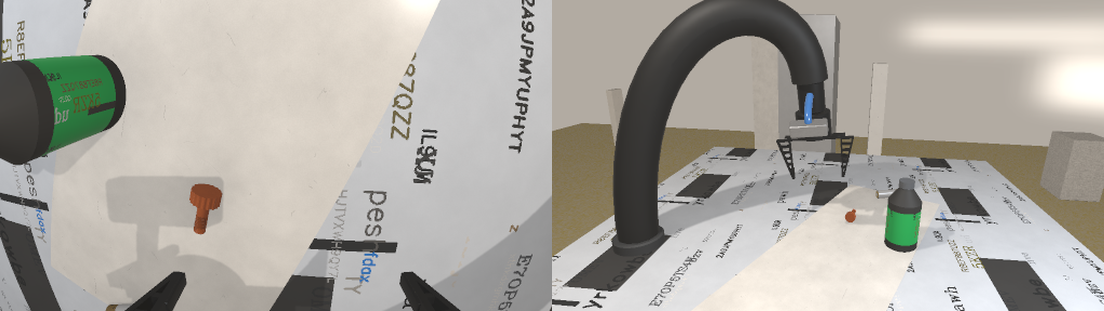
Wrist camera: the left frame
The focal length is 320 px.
range to the bolt from gripper tips ... 11 centimeters
viewer distance to the bottle ... 14 centimeters
Vertical direction from the gripper axis to the bottle in wrist view ... up
the bottle horizontal offset from tool tip ... left: 14 centimeters
